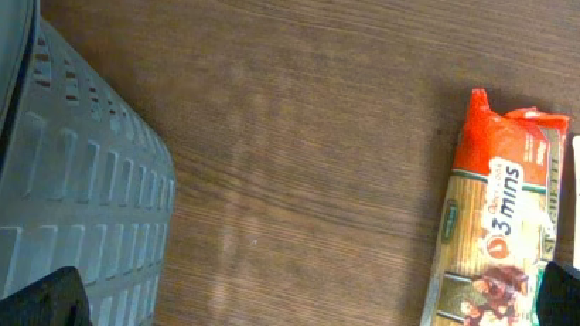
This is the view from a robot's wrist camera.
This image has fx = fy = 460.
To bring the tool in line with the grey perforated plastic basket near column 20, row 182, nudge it left.
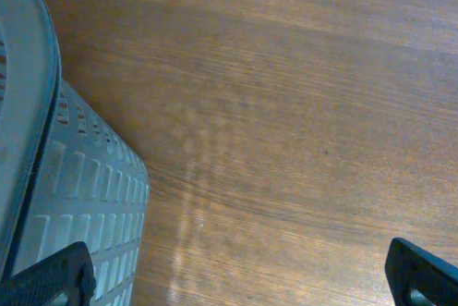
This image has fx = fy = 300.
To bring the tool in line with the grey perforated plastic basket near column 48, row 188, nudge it left.
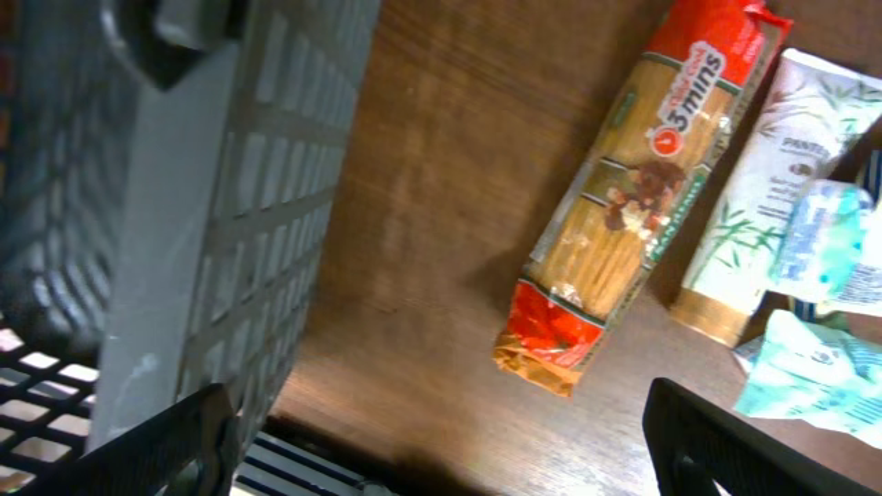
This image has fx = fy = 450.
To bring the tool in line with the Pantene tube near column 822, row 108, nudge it right.
